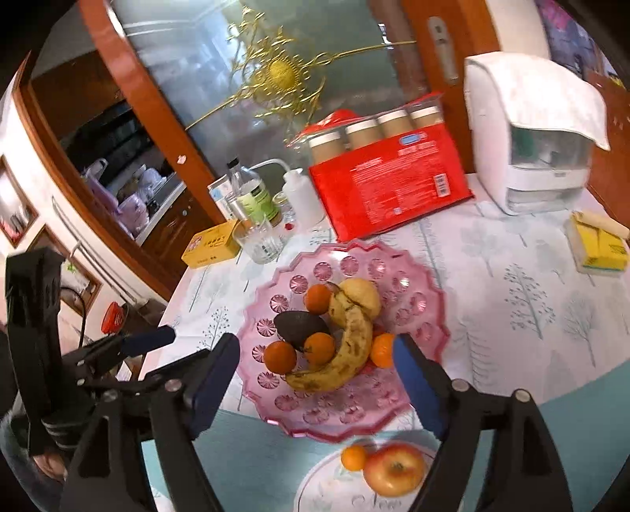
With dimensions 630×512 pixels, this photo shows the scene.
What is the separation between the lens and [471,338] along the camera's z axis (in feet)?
0.85

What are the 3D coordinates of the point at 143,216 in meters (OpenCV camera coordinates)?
(-1.048, -0.330, 1.158)

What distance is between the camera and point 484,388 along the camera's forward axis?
8.39 inches

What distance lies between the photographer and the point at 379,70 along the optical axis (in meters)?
0.37

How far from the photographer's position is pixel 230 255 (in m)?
0.57

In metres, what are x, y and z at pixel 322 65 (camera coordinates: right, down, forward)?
(0.014, -0.428, 0.365)

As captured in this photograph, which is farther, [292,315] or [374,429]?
[292,315]

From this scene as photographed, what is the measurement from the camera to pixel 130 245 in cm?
98.0

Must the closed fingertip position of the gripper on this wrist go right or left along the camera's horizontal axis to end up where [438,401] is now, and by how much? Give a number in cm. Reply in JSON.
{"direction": "right", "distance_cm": 4.2}

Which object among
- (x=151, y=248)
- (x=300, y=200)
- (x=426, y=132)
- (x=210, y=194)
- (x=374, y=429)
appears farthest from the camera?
(x=151, y=248)

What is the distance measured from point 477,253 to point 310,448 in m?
0.38

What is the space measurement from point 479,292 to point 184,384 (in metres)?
0.36

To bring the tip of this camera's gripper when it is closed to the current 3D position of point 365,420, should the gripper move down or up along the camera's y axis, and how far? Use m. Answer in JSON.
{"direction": "down", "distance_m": 0.112}

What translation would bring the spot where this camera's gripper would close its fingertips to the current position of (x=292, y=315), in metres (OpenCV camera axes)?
(-0.032, 0.023, 0.192)

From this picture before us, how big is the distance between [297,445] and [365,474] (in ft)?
0.36

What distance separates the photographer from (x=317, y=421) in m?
0.23

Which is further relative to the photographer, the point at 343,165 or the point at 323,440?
the point at 343,165

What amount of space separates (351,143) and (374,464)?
1.455ft

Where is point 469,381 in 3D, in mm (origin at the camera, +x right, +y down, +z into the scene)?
(187, 134, 228)

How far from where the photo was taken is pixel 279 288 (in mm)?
372

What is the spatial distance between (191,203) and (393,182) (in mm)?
1569

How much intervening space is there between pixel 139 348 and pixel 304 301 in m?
0.25

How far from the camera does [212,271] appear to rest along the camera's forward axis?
579mm

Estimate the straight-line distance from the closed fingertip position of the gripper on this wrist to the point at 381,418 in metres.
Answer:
0.14

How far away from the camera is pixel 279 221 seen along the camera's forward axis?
0.59m

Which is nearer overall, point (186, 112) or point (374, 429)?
point (374, 429)

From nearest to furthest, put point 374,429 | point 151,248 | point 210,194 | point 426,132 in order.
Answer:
point 374,429, point 426,132, point 210,194, point 151,248
